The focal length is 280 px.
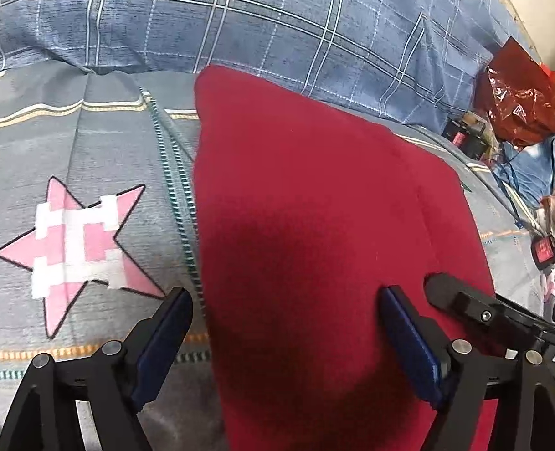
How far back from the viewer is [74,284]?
11.9 cm

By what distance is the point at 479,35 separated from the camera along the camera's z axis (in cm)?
40.3

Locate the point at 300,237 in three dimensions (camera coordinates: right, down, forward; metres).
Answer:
(0.010, 0.005, 0.125)

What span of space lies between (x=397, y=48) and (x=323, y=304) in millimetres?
436

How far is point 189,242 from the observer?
0.529 ft

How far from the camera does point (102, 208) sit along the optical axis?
0.491 feet

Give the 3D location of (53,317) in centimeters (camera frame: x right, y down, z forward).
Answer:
(-11.0, 4.7, 10.5)

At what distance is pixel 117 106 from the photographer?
0.700 ft

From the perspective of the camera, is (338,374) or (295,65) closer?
(338,374)

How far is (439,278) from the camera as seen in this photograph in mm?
132

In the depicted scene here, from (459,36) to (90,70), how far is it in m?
0.633

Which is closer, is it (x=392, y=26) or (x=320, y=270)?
(x=320, y=270)

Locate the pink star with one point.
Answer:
(76, 249)

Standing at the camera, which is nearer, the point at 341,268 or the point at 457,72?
the point at 341,268

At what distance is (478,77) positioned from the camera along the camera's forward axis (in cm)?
47.7

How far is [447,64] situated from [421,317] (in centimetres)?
55.2

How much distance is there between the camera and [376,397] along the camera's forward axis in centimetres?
9.6

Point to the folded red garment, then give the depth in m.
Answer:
(317,222), 0.129 m

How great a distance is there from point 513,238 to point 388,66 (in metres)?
0.352
